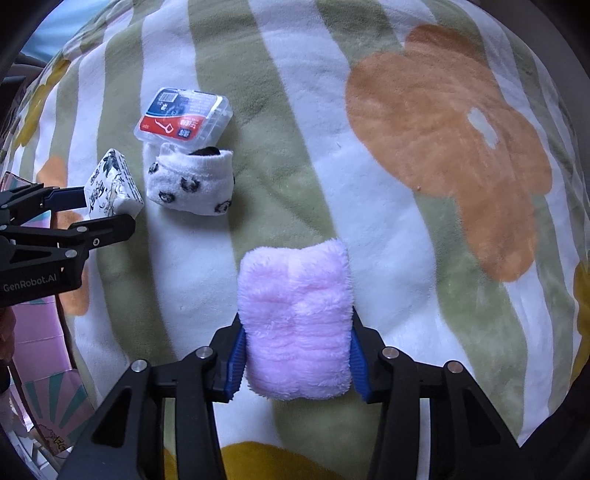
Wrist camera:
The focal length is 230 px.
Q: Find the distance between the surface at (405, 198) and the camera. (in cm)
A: 14.1 centimetres
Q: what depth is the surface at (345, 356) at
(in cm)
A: 8.6 centimetres
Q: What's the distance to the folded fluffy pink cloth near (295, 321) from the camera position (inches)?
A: 3.5 inches
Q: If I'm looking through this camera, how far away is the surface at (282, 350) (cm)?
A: 8.8 centimetres
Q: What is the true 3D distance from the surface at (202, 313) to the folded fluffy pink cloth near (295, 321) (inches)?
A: 3.6 inches
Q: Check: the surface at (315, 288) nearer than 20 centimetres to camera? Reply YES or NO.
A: YES
